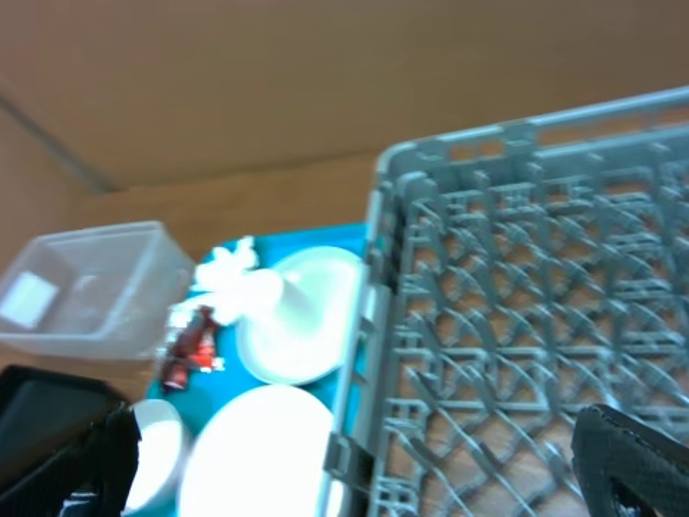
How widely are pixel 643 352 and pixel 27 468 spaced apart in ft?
1.44

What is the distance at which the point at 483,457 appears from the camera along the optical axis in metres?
0.38

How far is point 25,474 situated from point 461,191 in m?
0.53

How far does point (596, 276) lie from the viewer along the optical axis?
446mm

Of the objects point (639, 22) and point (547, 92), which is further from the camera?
point (547, 92)

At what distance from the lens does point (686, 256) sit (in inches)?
16.32

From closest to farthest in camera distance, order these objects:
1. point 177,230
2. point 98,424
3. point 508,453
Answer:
point 98,424 → point 508,453 → point 177,230

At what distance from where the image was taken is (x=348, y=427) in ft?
1.35

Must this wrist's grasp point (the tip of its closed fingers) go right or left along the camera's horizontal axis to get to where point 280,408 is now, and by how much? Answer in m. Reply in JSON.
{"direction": "left", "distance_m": 0.070}

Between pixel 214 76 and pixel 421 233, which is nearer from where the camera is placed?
pixel 421 233

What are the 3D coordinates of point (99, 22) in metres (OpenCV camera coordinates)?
(-0.348, -0.337, 0.663)

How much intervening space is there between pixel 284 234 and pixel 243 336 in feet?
0.51

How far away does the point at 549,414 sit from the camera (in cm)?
38.9

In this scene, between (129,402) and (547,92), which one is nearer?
(547,92)

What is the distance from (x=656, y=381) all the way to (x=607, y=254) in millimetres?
128

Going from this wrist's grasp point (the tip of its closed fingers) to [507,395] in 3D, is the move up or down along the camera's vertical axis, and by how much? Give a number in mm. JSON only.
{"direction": "down", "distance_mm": 88}

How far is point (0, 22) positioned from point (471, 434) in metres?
0.89

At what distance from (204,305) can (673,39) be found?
0.61m

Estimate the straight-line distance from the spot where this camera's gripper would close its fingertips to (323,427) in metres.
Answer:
0.40

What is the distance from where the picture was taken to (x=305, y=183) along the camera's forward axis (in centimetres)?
74.0

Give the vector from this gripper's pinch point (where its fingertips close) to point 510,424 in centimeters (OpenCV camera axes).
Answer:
(14.1, 10.9, 30.3)

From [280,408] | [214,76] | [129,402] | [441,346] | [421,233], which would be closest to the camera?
[441,346]

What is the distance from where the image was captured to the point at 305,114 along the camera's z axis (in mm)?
691

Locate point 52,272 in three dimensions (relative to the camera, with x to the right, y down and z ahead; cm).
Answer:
(-50.8, 2.4, 81.6)

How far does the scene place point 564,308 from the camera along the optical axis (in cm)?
43.3

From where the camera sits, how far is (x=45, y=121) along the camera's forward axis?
0.91 metres

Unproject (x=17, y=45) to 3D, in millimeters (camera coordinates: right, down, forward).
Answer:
(-527, -344, 754)
